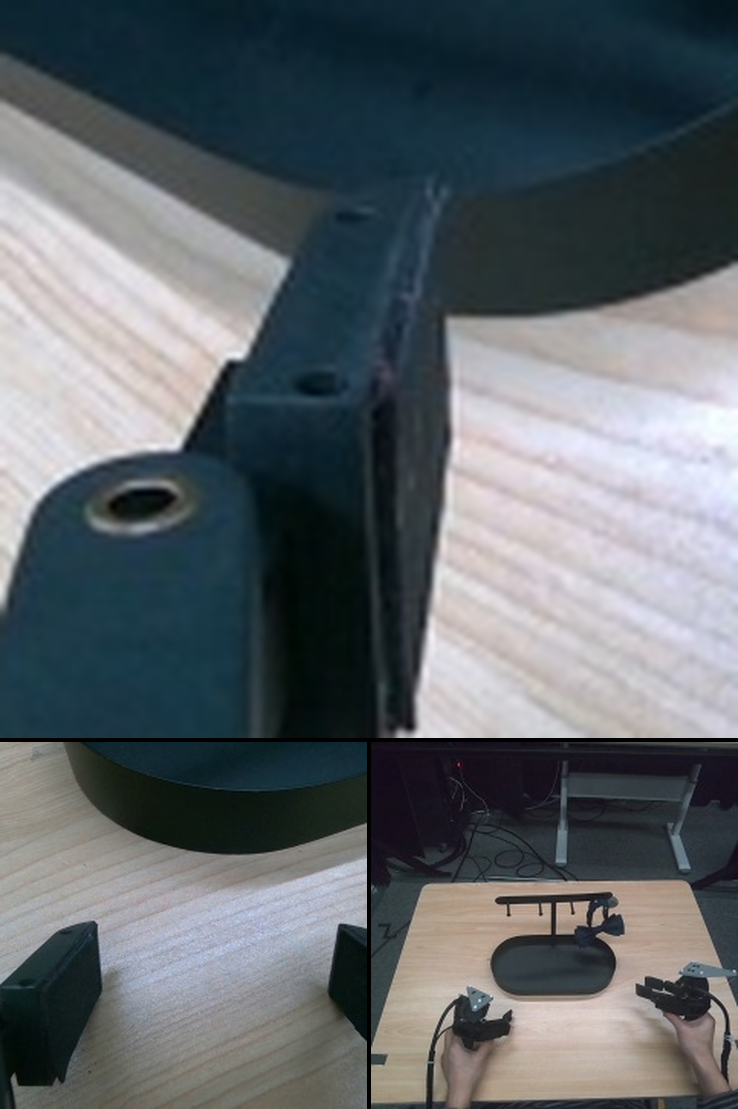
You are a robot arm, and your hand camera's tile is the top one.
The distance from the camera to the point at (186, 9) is 30.7 cm.
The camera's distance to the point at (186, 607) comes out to 6.6 cm.
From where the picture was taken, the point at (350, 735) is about 8.1 cm away.
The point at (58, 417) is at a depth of 24.3 cm.
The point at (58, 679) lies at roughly 6.2 cm from the camera.
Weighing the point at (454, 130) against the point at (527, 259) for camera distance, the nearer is the point at (527, 259).
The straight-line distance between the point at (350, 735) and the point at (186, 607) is 2.0 cm.
